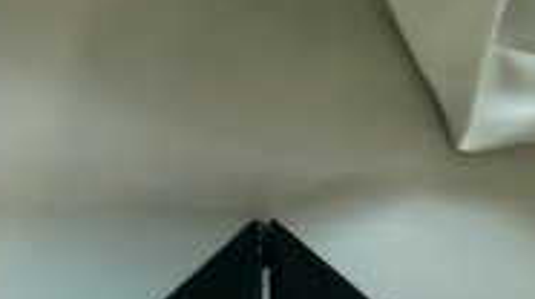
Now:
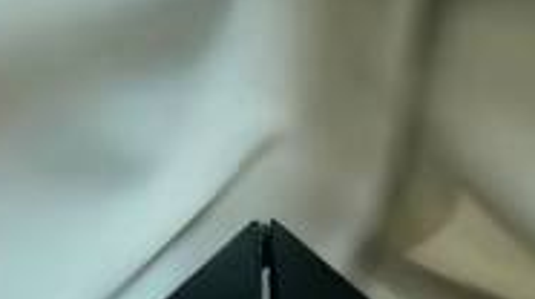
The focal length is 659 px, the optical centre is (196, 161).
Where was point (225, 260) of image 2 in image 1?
on the gripper
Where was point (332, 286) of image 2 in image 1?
on the gripper
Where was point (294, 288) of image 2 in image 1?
on the gripper
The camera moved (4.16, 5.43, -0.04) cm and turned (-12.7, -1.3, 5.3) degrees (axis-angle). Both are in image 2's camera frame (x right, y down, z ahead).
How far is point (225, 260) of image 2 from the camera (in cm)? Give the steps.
Match in image 1: it moves with the camera, so can't triangulate
Depth ≈ 14.1 cm
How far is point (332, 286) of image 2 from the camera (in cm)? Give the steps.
Match in image 1: it moves with the camera, so can't triangulate
Depth ≈ 12.7 cm
